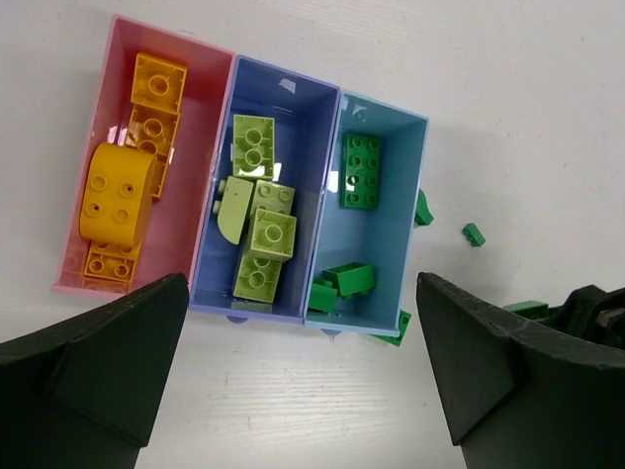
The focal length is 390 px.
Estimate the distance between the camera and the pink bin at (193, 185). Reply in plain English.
It's 30.5 centimetres away.
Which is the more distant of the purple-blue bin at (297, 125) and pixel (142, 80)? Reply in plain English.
That's the purple-blue bin at (297, 125).
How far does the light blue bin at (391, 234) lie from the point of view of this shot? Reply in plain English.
Looks like 31.3 centimetres.
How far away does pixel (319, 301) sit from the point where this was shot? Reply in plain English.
Looks like 30.3 centimetres.
